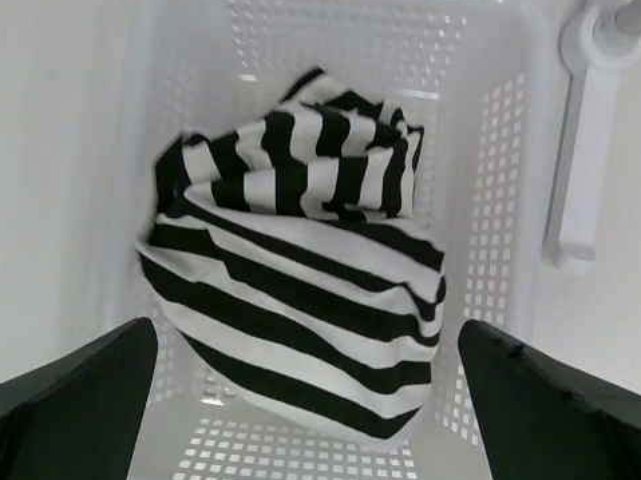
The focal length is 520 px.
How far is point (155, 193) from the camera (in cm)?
33.7
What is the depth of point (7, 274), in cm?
42.5
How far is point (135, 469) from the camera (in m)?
0.331
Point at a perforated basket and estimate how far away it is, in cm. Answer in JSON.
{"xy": [455, 47], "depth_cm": 36.4}
